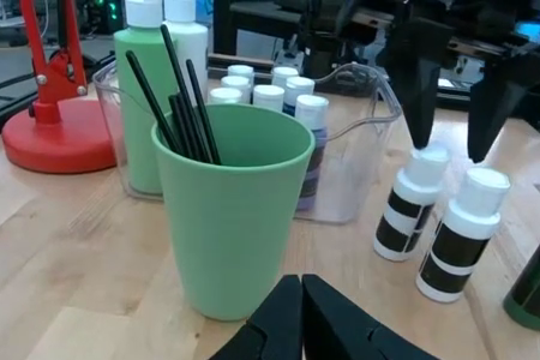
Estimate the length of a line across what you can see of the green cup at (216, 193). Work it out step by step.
True span ~ 13.1 cm
Endpoints: (187, 299), (242, 104)
Apparent span = sqrt((242 - 187)**2 + (299 - 104)**2) = 203 px
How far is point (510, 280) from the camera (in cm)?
31.8
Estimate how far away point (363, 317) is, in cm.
7.8
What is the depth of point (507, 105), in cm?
27.8
